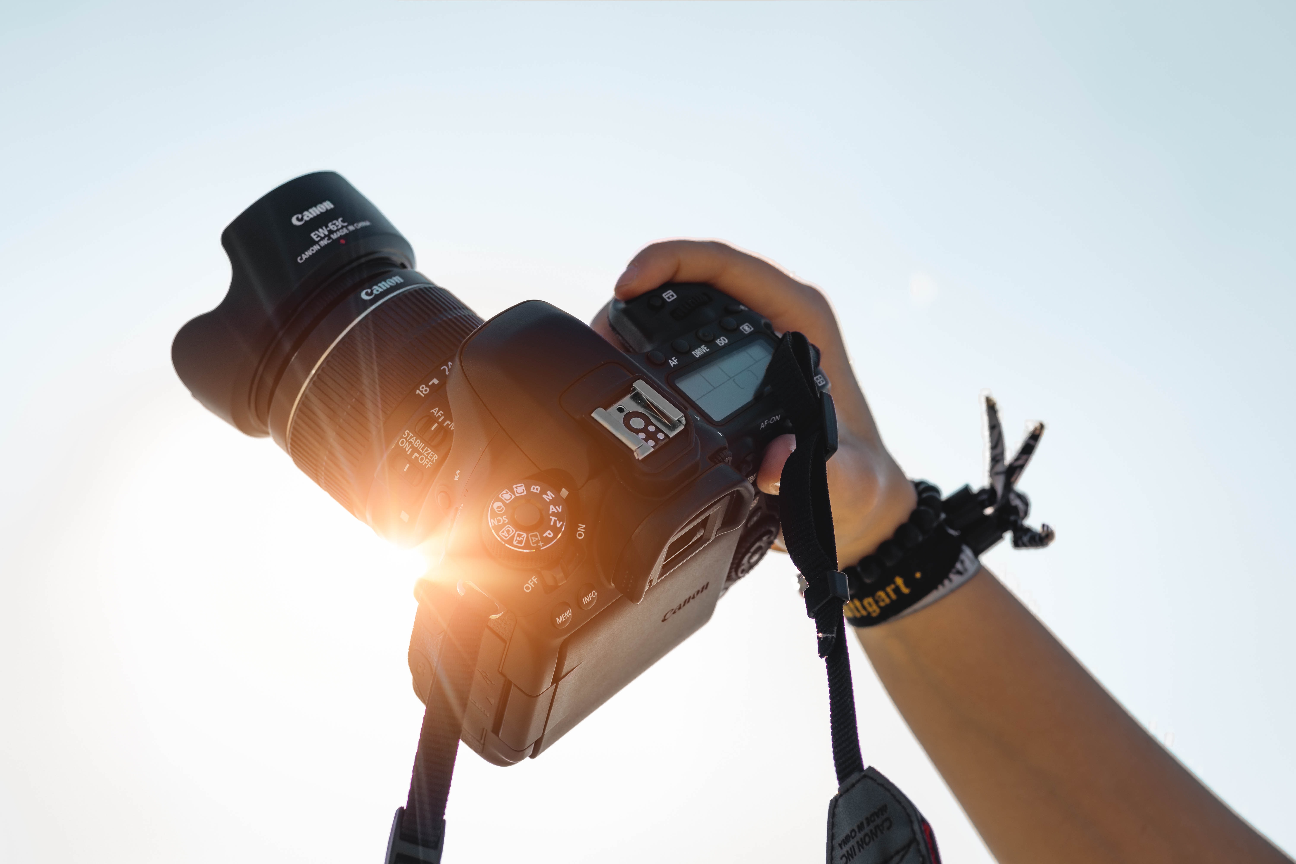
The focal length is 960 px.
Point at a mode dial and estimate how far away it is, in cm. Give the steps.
Position in the image: (526, 525)
Opposite edges: (511, 566), (543, 481)
Size in pixels = √((543 - 511)² + (566 - 481)²) = 91 px
Real size ≈ 2.1 cm
Depth = focal length · real size / size in pixels = 960 · 2.1 / 91 = 22.2 cm
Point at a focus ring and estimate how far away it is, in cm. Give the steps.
Position in the image: (372, 386)
Opposite edges: (310, 477), (439, 288)
Size in pixels = √((439 - 310)² + (477 - 288)²) = 229 px
Real size ≈ 7.5 cm
Depth = focal length · real size / size in pixels = 960 · 7.5 / 229 = 31.4 cm
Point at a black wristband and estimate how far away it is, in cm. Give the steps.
Position in the image: (905, 564)
Opposite edges: (853, 624), (944, 513)
Size in pixels = √((944 - 853)² + (624 - 513)²) = 144 px
Real size ≈ 5.3 cm
Depth = focal length · real size / size in pixels = 960 · 5.3 / 144 = 35.3 cm
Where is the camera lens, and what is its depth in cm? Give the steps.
Position in the image: (324, 336)
Opposite edges: (285, 183), (363, 517)
Size in pixels = √((363 - 285)² + (517 - 183)²) = 343 px
Real size ≈ 11.8 cm
Depth = focal length · real size / size in pixels = 960 · 11.8 / 343 = 33.0 cm
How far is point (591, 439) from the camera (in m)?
0.228
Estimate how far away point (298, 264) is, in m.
0.328
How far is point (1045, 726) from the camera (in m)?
0.334
